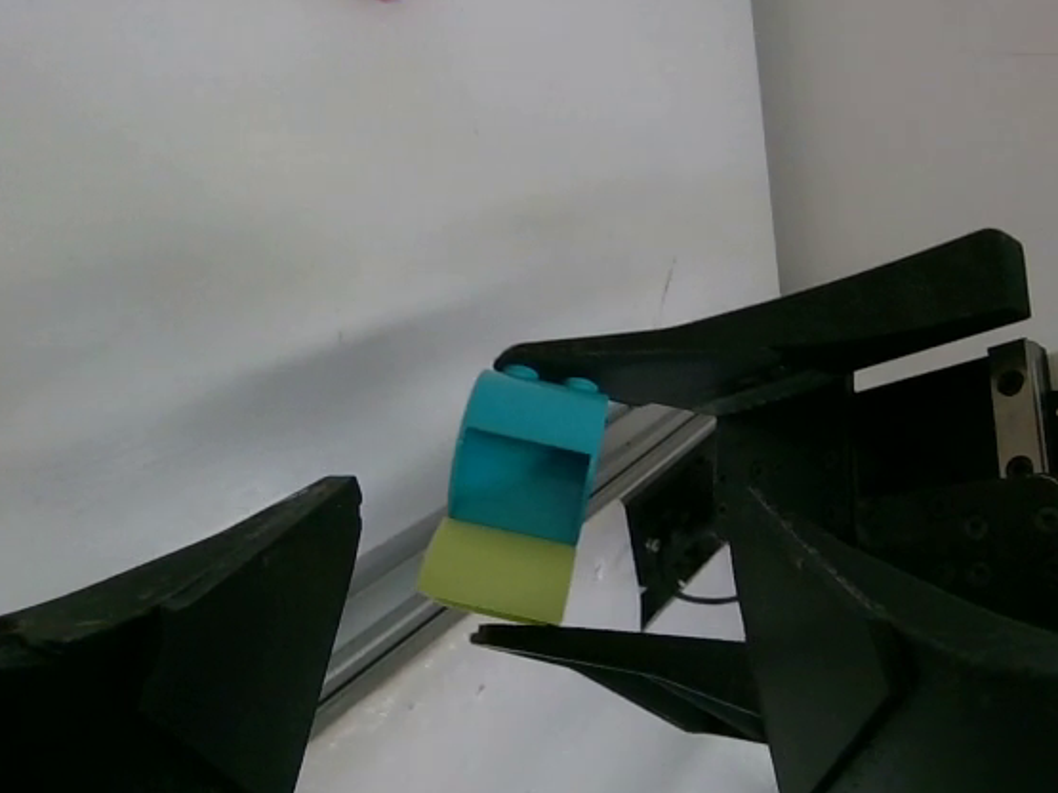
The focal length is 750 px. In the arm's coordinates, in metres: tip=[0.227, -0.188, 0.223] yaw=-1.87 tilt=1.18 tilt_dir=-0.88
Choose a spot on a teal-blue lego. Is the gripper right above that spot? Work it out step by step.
Teal-blue lego: at (529, 435)
Going straight down, the gripper lands at: (96, 457)
Offset right in the picture: about 0.013 m
Offset up in the picture: about 0.012 m
Picture right, in the arm's axes = (cos(yaw), sin(yaw)) = (cos(-1.87), sin(-1.87)) = (-0.295, -0.956)
Picture up, in the arm's axes = (-sin(yaw), cos(yaw)) = (0.956, -0.295)
Move = offset right * picture right + offset up * picture up = 0.013 * (-0.295, -0.956) + 0.012 * (0.956, -0.295) = (0.008, -0.016) m
Goal = tip + move = (0.227, -0.188) + (0.008, -0.016) = (0.235, -0.204) m
Distance to move = sqrt(0.008^2 + (-0.016)^2) = 0.018 m
Lined up (within 0.02 m)? 0.018 < 0.02, so yes
